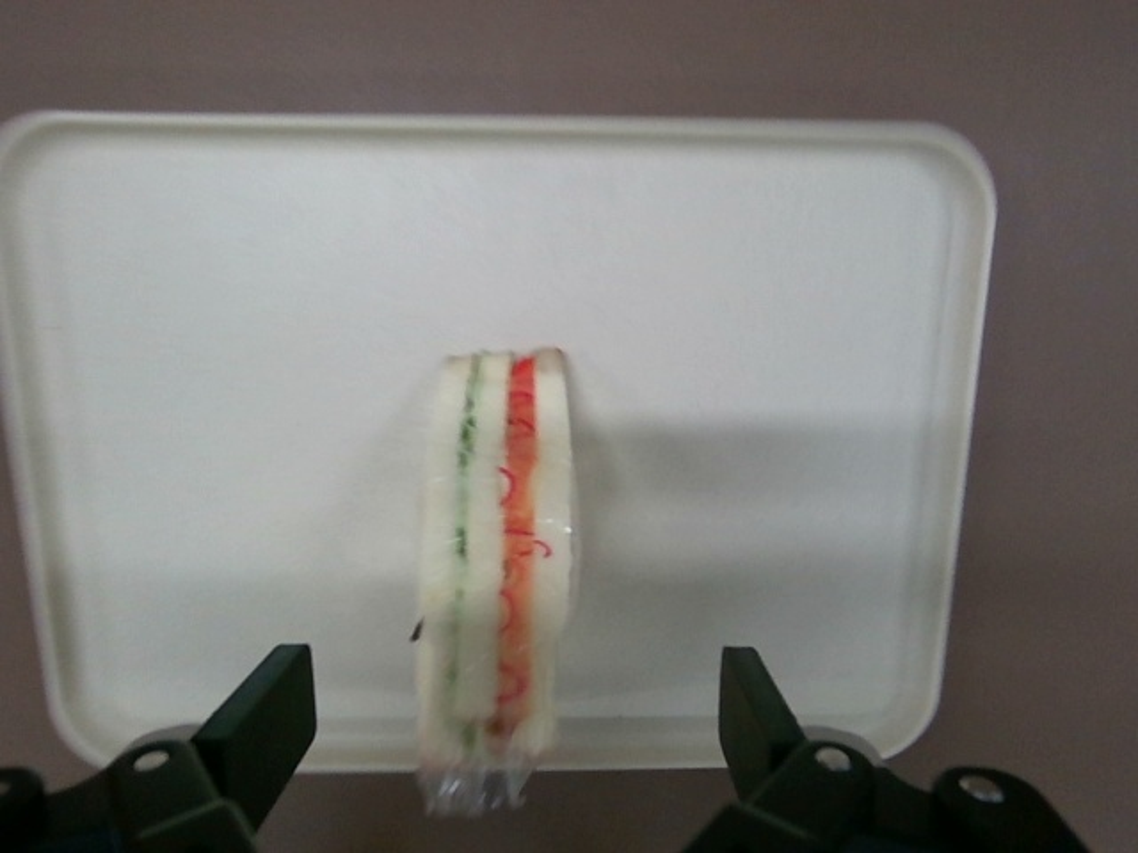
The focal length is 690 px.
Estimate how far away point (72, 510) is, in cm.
28.2
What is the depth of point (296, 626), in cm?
29.5
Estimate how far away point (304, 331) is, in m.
0.272
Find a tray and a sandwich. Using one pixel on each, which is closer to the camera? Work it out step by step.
Tray: at (214, 322), depth ≈ 27.0 cm
Sandwich: at (498, 566), depth ≈ 21.9 cm
Comparison: 21.9 < 27.0
Closer: sandwich
